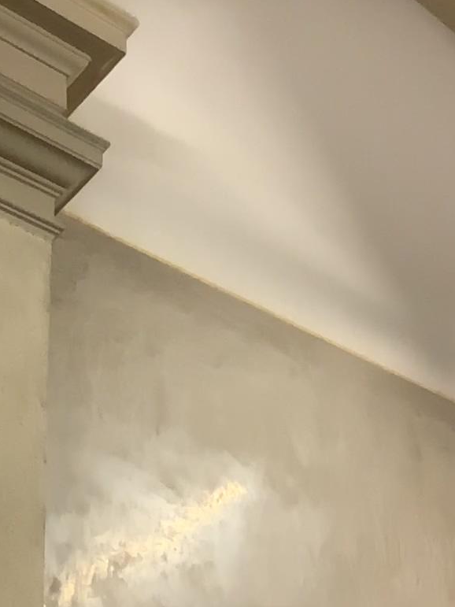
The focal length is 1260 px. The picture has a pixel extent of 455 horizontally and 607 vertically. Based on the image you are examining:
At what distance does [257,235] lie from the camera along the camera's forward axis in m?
4.12

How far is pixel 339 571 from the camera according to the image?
352cm

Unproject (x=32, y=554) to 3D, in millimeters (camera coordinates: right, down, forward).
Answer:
(-405, 525, 2587)

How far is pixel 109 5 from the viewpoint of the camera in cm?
402

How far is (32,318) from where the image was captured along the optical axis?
9.74 feet

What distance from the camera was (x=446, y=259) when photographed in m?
4.91

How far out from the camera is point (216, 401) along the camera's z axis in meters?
3.55

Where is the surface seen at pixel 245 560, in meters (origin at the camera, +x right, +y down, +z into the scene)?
(0.05, 0.67, 3.28)

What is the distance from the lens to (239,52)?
4.70 meters

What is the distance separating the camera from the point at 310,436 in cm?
376

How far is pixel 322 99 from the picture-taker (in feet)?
16.2
